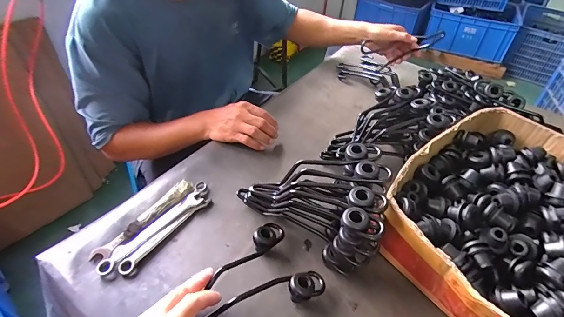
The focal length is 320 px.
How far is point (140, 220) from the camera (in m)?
0.48
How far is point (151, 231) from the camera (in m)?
0.47
